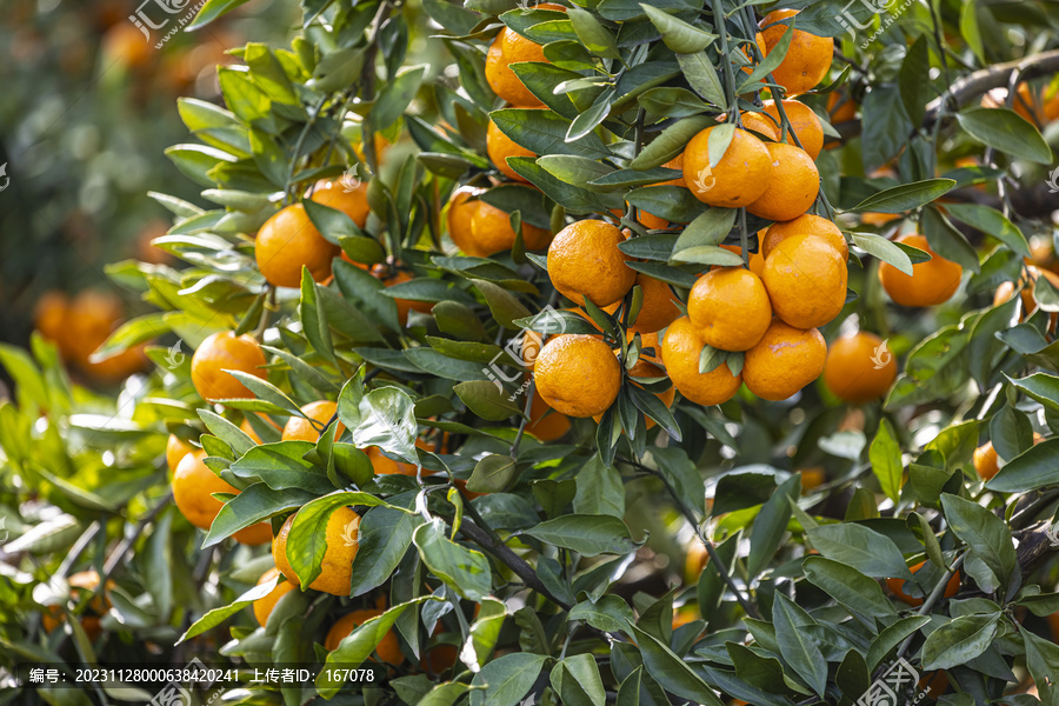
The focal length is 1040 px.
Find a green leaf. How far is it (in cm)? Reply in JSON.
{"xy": [586, 534], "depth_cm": 60.1}
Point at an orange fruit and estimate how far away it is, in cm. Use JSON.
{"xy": [204, 500], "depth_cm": 67.5}
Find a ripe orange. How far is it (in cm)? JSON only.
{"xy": [510, 55], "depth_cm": 60.4}
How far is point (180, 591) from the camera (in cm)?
78.3
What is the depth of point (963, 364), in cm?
75.3
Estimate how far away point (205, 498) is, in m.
0.673
